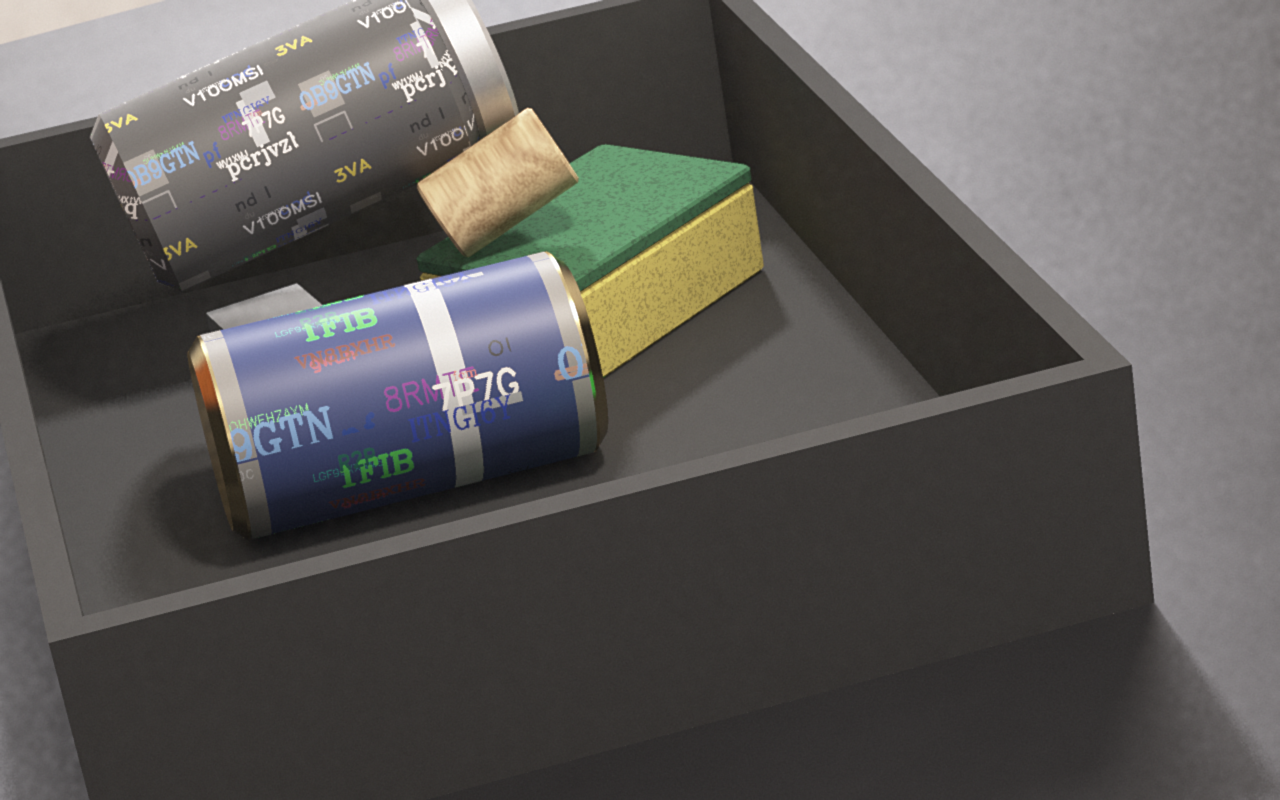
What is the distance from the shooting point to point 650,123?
1.270 metres

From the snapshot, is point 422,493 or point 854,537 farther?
point 422,493

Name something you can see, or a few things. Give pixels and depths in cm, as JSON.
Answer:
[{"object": "jar", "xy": [300, 131], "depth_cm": 110.3}]

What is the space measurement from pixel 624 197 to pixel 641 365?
0.066 meters

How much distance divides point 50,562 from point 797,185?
383 mm

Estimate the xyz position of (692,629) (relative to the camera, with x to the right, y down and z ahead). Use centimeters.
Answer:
(1.4, 6.2, 90.6)

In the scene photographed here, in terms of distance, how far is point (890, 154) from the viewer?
1.073 meters

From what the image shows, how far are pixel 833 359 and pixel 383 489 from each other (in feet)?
0.548

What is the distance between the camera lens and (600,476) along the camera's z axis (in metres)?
1.058

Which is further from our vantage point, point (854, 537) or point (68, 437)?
point (68, 437)

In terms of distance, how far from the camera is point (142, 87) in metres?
1.479

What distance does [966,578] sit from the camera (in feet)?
3.025

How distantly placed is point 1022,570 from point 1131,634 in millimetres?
35

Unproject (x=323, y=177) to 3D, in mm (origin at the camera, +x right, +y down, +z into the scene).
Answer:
(-105, -74, 1109)

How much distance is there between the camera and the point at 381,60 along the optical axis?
110.7cm

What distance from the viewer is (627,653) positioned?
903mm

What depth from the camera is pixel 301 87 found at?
1104mm

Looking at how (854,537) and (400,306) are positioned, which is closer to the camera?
(854,537)
